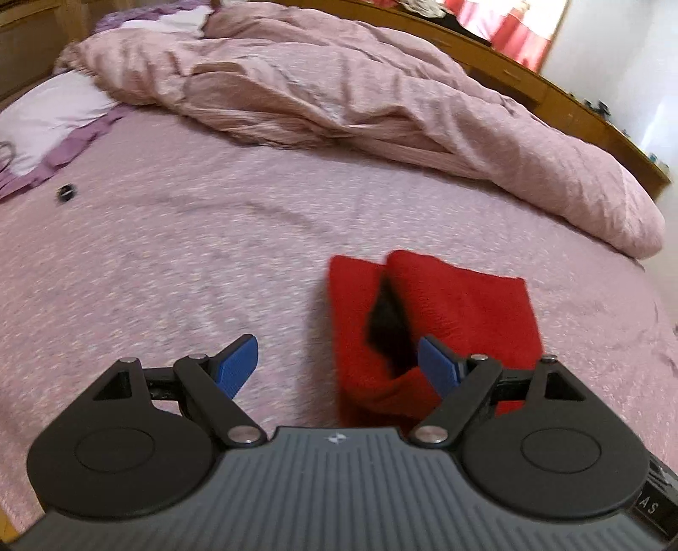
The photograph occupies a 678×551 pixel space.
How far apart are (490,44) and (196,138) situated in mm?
2332

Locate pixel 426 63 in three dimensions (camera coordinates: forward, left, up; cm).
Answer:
(81.2, -27.2, 63.0)

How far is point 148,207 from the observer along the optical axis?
37.1cm

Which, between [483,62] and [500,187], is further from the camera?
[483,62]

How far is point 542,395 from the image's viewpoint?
0.069m

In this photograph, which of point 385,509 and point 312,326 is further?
point 312,326

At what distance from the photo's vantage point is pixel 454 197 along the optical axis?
1.856 feet

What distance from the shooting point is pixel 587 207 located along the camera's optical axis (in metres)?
0.587

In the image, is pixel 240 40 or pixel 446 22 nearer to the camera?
pixel 240 40

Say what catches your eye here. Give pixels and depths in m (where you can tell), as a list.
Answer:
- pink floral bedsheet (178, 262): 0.325 m
- red knitted garment (457, 313)
- rumpled pink duvet (382, 97): 0.515 m

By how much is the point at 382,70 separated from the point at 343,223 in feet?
1.243

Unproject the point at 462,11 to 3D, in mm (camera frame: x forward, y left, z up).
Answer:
(1725, -963, 1988)

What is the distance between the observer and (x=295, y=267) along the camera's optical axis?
0.364m

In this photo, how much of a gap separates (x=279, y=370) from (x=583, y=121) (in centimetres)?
258.0

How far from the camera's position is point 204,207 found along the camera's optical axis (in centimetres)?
39.6

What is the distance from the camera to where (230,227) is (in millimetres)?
384

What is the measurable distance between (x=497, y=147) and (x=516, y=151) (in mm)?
43

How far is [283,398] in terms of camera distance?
0.843 ft
